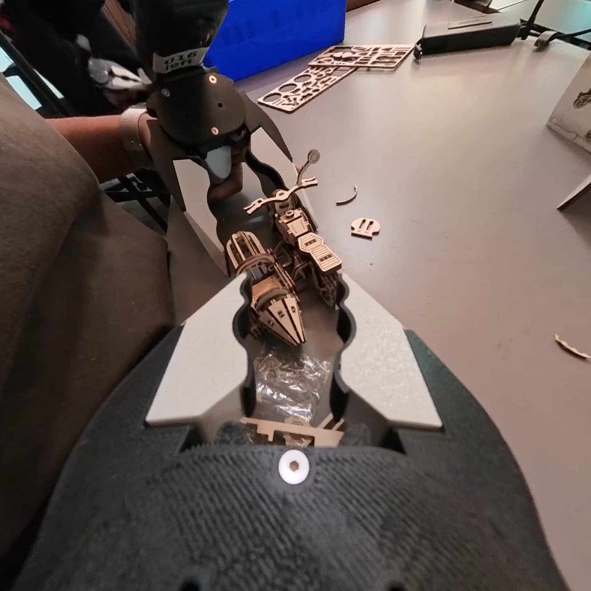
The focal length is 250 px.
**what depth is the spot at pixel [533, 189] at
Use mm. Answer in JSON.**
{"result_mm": 228}

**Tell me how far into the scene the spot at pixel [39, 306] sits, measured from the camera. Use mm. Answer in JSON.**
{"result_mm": 126}

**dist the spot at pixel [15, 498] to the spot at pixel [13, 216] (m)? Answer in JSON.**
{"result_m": 0.135}

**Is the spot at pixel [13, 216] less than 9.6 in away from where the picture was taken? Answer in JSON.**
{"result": true}

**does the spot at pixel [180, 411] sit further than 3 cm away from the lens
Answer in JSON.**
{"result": true}

